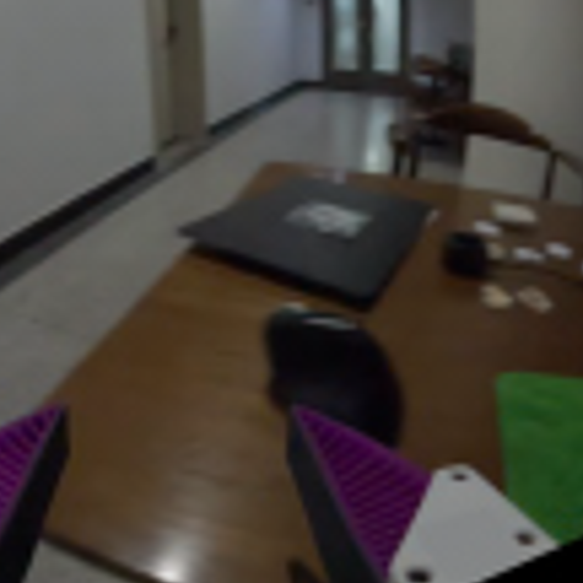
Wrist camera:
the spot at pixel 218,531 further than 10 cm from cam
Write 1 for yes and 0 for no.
1
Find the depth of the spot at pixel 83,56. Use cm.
205.0 cm
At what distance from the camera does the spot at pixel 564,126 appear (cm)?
134.8 cm
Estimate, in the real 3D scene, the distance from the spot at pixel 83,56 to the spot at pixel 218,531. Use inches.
97.3 in
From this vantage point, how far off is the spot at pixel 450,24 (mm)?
5426 mm
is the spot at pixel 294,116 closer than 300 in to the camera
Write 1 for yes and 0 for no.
1
